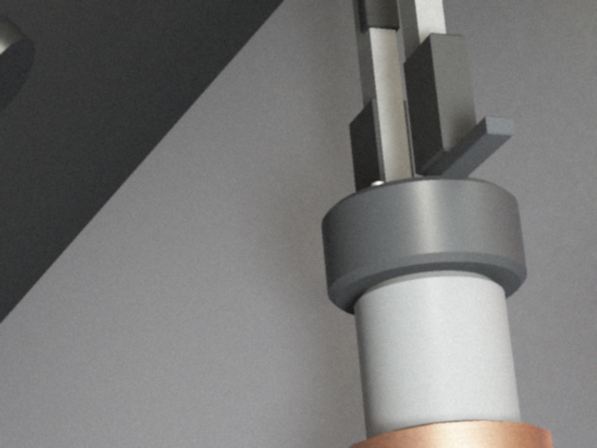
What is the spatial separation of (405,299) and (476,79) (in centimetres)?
16.8

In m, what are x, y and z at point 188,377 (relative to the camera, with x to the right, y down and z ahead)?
(-0.039, 0.055, 0.647)

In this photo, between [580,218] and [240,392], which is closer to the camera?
[240,392]

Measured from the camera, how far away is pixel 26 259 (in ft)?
2.094

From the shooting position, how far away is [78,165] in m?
0.634

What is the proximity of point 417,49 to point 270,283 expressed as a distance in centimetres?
11.5

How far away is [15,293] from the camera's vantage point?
2.122ft

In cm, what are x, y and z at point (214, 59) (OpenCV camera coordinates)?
(-3.2, -6.3, 69.4)

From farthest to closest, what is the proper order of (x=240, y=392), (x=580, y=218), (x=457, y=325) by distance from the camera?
(x=580, y=218), (x=240, y=392), (x=457, y=325)

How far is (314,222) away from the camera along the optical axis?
68.1cm

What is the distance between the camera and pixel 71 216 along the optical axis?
653 mm

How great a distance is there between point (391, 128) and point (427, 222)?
0.227ft

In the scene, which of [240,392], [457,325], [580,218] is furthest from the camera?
[580,218]

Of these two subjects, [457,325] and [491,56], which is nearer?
[457,325]

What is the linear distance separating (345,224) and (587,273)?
13.0cm

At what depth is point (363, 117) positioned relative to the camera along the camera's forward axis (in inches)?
25.34

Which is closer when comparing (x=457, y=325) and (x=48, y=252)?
(x=457, y=325)

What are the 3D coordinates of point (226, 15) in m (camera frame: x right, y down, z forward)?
(-0.027, -0.078, 0.680)

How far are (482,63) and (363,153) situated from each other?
102 mm

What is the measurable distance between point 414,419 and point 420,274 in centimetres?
4.7

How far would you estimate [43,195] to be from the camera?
0.620m

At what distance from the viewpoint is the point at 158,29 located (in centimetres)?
62.9

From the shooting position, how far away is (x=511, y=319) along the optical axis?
0.666m
